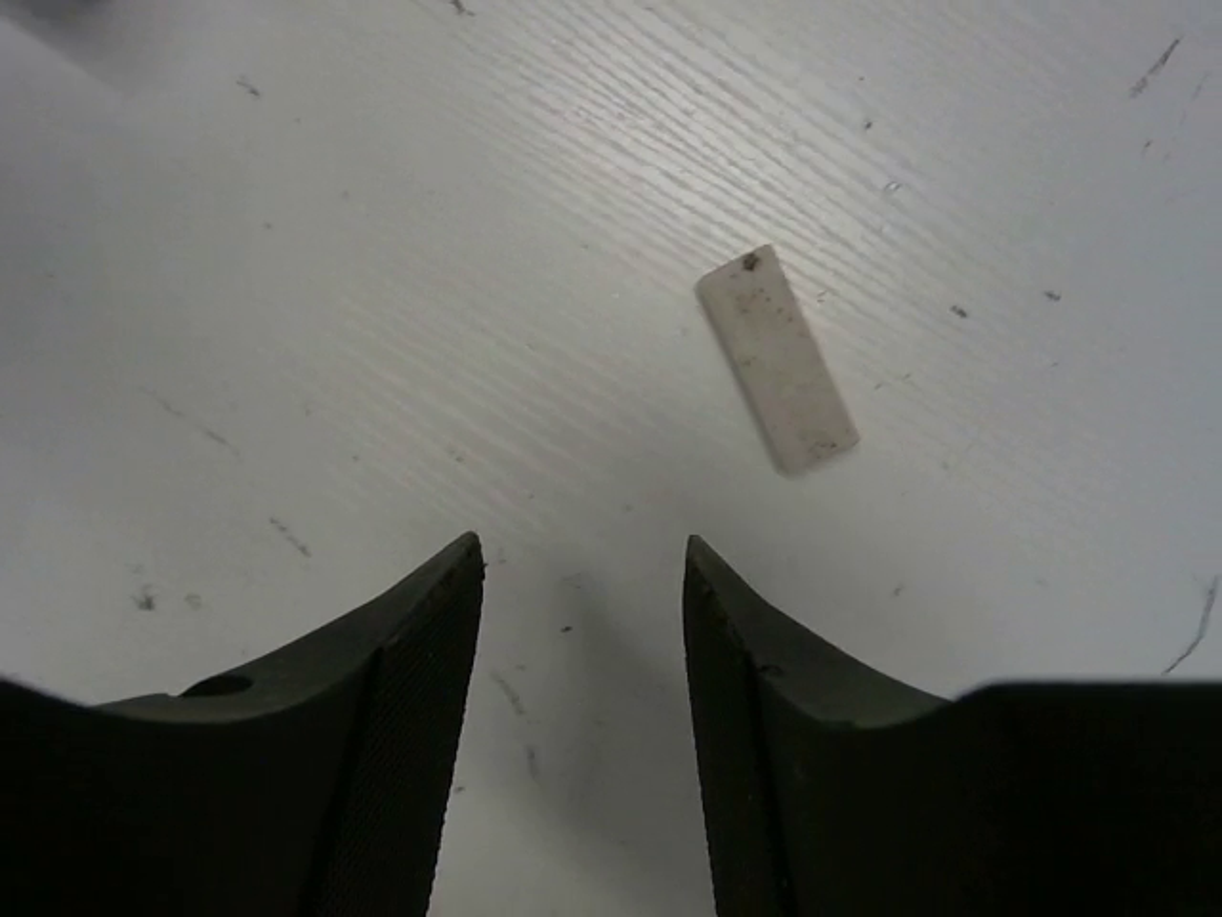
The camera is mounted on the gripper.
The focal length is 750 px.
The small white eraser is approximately 2.0 cm in width.
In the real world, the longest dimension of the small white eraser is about 5.3 cm.
